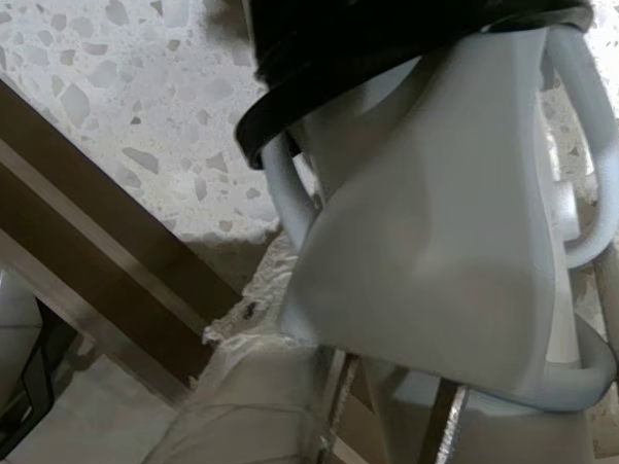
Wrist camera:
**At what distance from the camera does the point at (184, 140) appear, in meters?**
0.146 m

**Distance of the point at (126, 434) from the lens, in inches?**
42.1 in

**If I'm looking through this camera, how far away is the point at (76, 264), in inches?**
24.6 in

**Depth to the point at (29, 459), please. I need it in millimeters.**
1107 mm

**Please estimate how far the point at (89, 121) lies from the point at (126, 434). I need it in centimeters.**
101.0 cm

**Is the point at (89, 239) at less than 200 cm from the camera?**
yes

